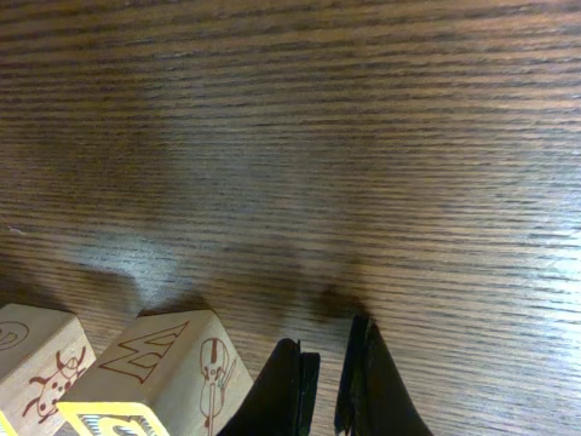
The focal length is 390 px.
**the depth at the point at 243,353?**
around 11.4 cm

**i need the depth for the point at 421,108**
around 6.9 cm

**Work out how far the point at 101,365 is from the camera's viewpoint.**
around 10.1 cm

**hey which is further back, the point at 93,154 or the point at 369,34**
the point at 93,154

**Can you tell me which is farther away, the point at 53,218 or the point at 465,26?**
the point at 53,218

